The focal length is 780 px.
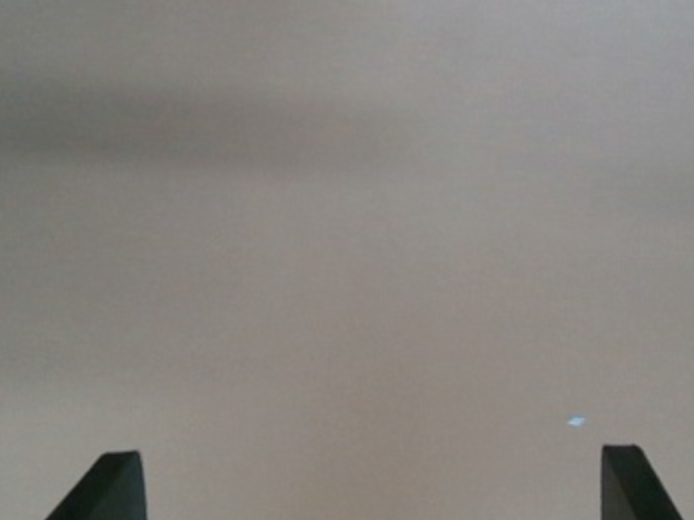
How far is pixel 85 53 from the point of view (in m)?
0.393

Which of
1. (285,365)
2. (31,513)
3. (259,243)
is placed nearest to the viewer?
(259,243)

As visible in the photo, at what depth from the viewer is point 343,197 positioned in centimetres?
42.9

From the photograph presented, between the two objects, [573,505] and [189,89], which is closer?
[189,89]

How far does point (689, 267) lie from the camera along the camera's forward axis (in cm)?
45.2

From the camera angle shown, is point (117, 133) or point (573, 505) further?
point (573, 505)

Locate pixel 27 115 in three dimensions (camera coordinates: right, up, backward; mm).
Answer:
(-163, 75, -406)

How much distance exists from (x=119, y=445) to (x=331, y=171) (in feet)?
0.713

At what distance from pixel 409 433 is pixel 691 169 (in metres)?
0.236

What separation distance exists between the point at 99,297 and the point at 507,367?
24.2 cm

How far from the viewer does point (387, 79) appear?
0.400 metres

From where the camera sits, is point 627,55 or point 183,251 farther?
point 183,251

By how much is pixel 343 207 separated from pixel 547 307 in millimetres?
138

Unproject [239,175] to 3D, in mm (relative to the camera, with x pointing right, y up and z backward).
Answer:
(-57, 46, -423)

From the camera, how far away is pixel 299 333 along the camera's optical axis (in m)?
0.465

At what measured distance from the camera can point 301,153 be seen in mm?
417

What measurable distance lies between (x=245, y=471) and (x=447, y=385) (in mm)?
138

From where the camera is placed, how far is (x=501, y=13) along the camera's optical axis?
0.386m

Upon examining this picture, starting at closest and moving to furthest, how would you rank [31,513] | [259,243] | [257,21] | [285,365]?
[257,21] < [259,243] < [285,365] < [31,513]

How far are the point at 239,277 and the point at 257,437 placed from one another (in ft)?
0.359

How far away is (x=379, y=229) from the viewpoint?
0.438m

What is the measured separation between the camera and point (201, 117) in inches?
16.08

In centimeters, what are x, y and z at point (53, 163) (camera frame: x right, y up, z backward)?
(-15.3, 5.2, -41.7)
